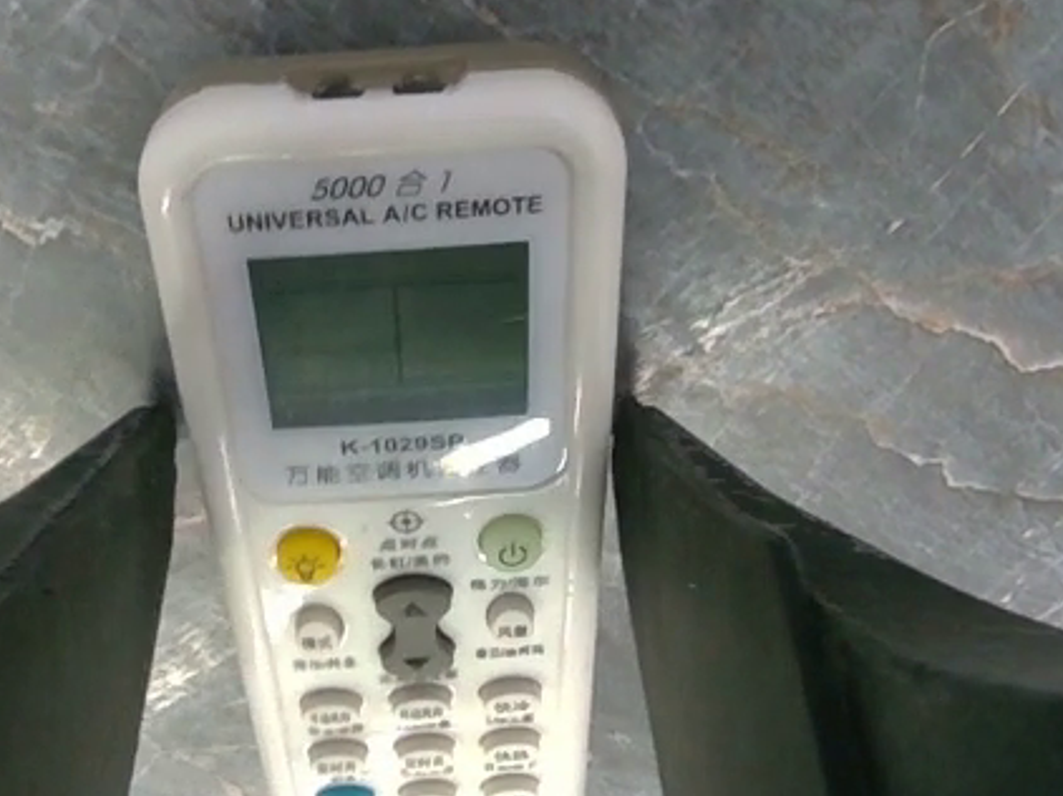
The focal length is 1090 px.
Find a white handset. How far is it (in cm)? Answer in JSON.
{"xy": [381, 190], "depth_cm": 10.8}
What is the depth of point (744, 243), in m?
0.138
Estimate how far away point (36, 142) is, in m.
0.127
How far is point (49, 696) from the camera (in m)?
0.096
